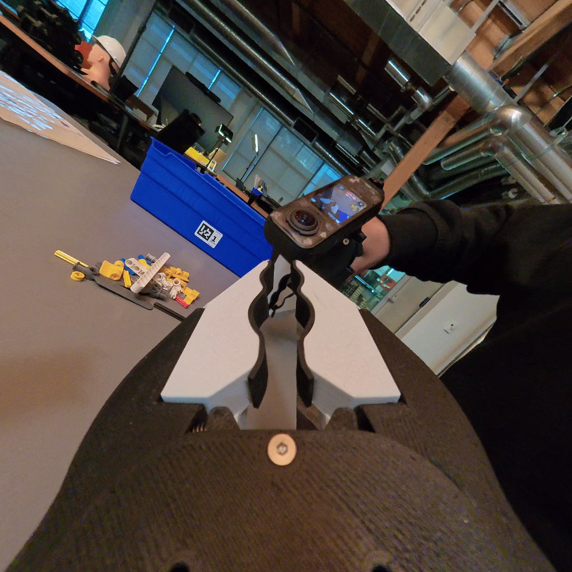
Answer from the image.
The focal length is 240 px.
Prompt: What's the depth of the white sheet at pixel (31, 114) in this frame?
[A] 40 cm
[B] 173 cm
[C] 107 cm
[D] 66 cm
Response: A

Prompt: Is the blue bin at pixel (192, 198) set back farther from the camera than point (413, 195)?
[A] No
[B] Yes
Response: A

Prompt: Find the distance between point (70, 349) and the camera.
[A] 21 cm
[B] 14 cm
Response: B

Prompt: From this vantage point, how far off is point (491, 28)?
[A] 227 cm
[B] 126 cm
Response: A

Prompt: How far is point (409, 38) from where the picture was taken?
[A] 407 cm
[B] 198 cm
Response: B

